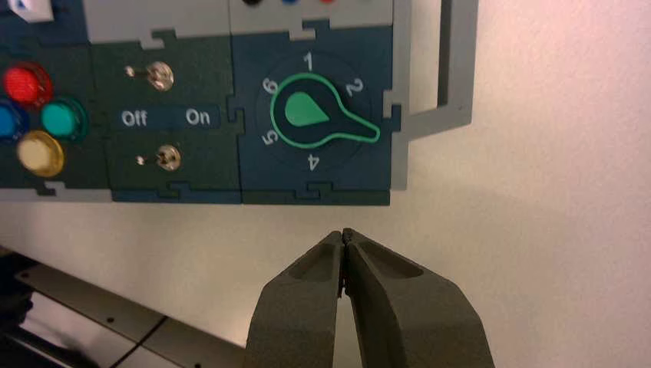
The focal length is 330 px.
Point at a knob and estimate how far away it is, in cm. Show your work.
Location: (307, 111)
Edges: (296, 146), (341, 99)
Size in pixels = sqrt((341 - 296)^2 + (146 - 99)^2) = 65 px
Actual size: about 3.7 cm
Depth = focal length * actual size / size in pixels = 330 * 3.7 / 65 = 18.8 cm
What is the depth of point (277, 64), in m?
0.202
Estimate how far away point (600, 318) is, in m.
0.293
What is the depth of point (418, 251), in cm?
30.2
